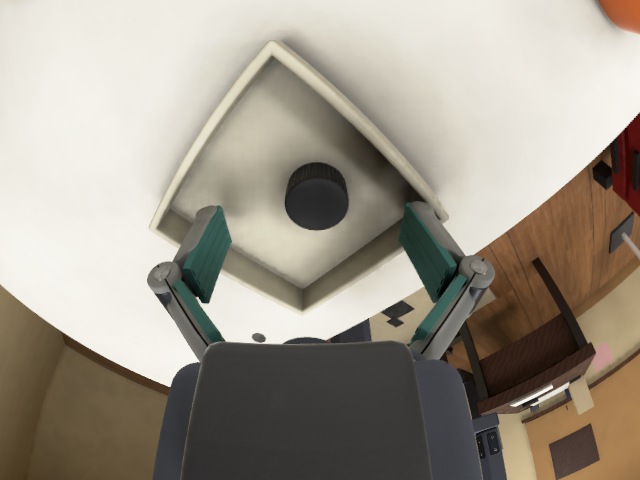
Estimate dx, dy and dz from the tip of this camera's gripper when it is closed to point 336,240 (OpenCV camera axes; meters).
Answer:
(0.012, 0.010, 0.034)

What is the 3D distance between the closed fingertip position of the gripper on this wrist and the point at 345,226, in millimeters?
31

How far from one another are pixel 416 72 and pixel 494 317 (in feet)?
8.018

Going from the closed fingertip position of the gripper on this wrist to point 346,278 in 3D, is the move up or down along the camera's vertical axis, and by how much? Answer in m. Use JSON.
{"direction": "down", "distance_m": 0.034}

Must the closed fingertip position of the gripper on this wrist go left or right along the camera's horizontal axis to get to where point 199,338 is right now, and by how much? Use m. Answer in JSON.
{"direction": "left", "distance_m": 0.037}

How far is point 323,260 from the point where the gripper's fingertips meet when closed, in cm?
5.1

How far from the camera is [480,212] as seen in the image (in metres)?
0.161

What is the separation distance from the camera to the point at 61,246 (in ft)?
0.586

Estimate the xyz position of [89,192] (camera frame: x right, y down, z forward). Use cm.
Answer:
(-16.8, -3.5, 14.4)

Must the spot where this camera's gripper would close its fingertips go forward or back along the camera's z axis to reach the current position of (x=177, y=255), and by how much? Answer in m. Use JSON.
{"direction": "back", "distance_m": 0.034}

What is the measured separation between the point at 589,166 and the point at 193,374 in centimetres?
189.8

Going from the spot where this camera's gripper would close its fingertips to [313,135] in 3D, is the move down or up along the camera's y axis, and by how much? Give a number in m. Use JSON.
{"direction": "up", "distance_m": 0.041}

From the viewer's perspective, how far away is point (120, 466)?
90.01 inches

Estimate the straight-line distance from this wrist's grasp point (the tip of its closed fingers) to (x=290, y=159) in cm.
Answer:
3.4

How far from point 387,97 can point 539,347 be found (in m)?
1.880

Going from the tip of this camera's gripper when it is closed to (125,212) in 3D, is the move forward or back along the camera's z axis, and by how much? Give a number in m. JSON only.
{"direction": "forward", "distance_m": 0.021}

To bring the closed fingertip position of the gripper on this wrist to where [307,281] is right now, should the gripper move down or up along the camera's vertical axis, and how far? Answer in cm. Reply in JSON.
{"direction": "down", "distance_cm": 4.1}

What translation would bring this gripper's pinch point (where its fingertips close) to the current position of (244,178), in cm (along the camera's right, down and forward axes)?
(-4.0, -2.3, 0.4)

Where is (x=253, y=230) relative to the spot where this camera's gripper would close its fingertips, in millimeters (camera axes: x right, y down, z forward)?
(-40, 4, 28)

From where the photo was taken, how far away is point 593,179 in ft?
3.313
